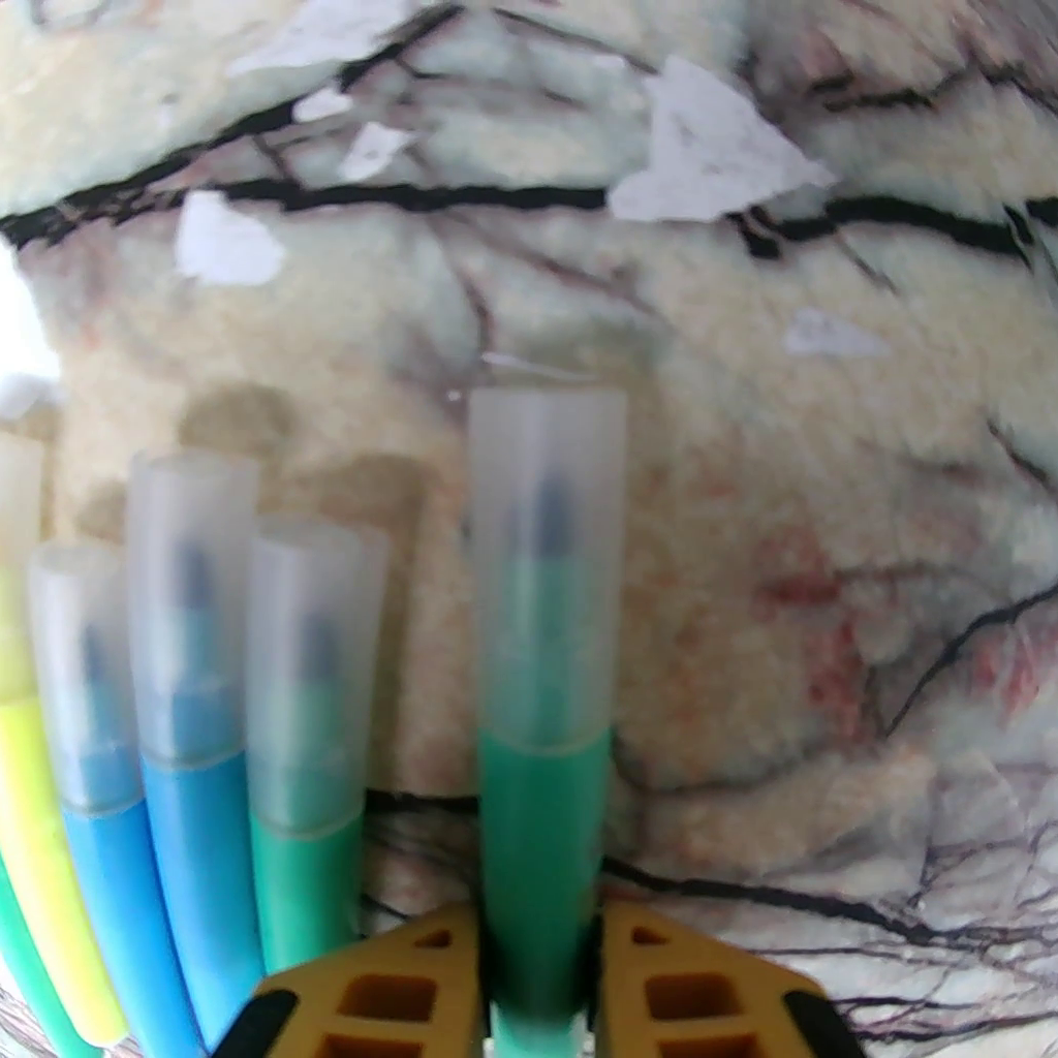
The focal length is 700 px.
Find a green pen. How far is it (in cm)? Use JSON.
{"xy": [317, 574], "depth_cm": 7.1}
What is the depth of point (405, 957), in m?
0.07
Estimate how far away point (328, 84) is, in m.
0.06
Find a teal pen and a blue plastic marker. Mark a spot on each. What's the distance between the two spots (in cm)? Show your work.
Teal pen: pixel (548, 449), depth ~ 6.5 cm
Blue plastic marker: pixel (189, 501), depth ~ 6.9 cm
Difference across the image ~ 4.0 cm
Depth difference = 6.9 - 6.5 = 0.4 cm
Distance = sqrt(difference across the image**2 + depth difference**2) = sqrt(4.0**2 + 0.4**2) = 4.0 cm
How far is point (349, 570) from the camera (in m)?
0.07
